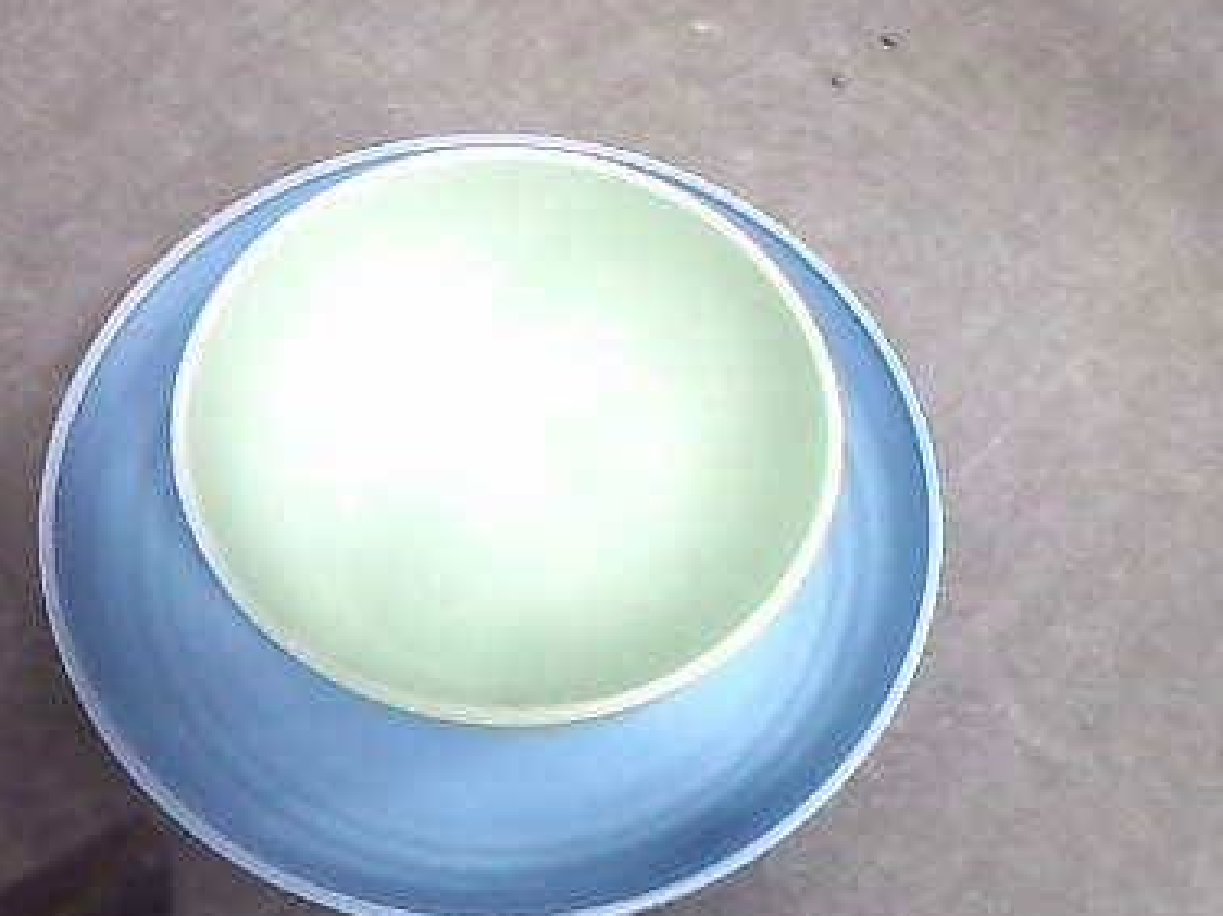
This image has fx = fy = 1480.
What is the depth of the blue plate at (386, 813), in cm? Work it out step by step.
Actual span ~ 19.0 cm
Edge pixels: (40, 534), (937, 534)
Span in pixels = 937 - 40 = 897 px
Depth = focal length * actual span / span in pixels = 1480 * 19.0 / 897 = 31.3 cm
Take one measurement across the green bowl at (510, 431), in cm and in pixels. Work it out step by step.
Actual span ~ 13.5 cm
Edge pixels: (171, 435), (839, 435)
Span in pixels = 839 - 171 = 668 px
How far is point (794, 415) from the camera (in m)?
0.322
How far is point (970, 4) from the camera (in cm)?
45.9
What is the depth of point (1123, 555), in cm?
38.1
